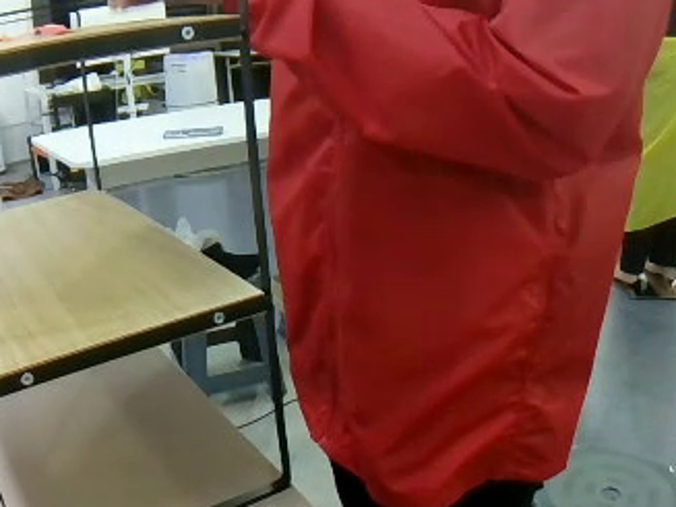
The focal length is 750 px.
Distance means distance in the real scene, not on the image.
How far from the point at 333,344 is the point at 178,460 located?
0.552 feet

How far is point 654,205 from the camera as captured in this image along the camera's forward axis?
2849mm

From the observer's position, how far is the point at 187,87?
5419 mm

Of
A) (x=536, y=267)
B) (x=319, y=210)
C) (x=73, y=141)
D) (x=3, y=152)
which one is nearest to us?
(x=536, y=267)

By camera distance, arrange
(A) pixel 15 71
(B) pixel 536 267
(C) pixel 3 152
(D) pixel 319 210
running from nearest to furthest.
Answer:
(A) pixel 15 71, (B) pixel 536 267, (D) pixel 319 210, (C) pixel 3 152

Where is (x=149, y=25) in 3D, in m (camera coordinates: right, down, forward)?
(-0.104, -0.129, 0.397)

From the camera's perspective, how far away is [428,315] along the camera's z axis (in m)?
0.57

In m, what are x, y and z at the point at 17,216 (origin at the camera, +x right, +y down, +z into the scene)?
(-0.335, -0.047, 0.736)

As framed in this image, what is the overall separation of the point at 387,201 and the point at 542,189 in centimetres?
11.4

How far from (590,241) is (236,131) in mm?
1564

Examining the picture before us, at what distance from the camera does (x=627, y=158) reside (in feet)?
1.78

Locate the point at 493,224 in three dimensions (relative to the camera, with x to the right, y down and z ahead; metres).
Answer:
(0.112, -0.022, 0.536)

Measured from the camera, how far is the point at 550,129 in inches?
18.01

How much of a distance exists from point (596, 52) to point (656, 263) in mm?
2878

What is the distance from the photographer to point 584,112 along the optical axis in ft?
1.47

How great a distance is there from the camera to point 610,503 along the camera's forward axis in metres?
1.15

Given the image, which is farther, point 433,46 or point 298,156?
point 298,156

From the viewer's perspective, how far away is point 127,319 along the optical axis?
18.41 inches

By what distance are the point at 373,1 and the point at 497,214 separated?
179mm

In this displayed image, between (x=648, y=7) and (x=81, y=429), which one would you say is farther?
(x=81, y=429)

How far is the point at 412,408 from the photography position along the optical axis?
23.25 inches

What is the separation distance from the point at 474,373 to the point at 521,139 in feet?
0.65

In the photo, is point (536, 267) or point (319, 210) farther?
point (319, 210)
